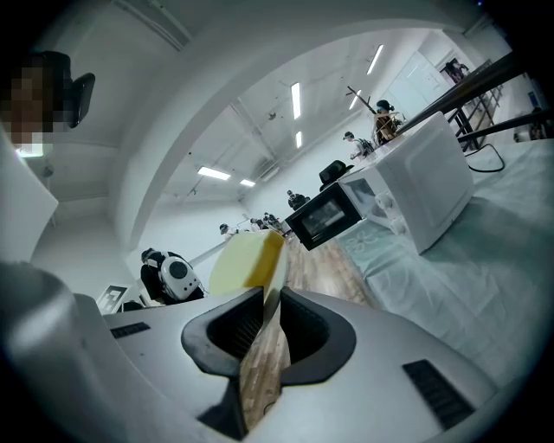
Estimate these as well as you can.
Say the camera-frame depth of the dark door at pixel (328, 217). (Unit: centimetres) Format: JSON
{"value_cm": 67.0}

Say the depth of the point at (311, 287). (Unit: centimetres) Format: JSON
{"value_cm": 162.0}

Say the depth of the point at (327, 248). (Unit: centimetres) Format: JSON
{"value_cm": 228.6}

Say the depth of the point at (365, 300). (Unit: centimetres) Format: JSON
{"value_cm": 90.8}

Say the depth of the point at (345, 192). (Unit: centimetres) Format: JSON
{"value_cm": 59.0}

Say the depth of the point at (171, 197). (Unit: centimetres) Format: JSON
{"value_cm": 295.5}

